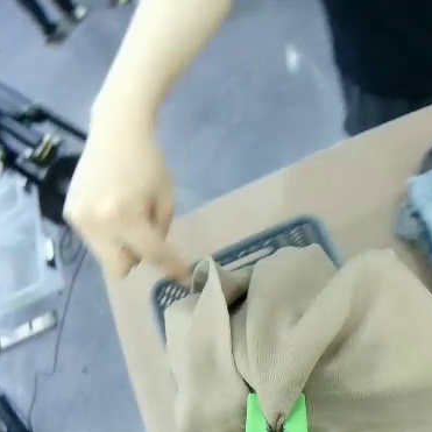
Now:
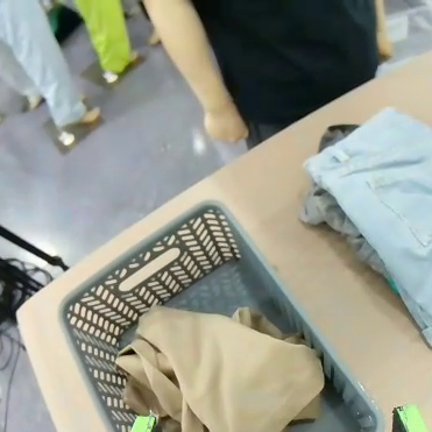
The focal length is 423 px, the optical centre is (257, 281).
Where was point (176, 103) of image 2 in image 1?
[275, 19]
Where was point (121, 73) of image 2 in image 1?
out of view
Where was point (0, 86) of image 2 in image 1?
out of view
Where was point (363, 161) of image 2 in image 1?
out of view
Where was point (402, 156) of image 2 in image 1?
out of view
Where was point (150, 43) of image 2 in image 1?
out of view
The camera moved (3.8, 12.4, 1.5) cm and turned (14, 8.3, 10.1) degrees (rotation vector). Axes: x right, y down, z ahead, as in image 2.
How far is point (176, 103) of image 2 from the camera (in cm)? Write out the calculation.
Match in image 1: (275, 19)
Lens distortion: too large to triangulate
Depth by eye ~ 190.0 cm
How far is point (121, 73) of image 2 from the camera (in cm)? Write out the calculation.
Match in image 1: out of view, so can't triangulate
Depth by eye ~ 208.9 cm
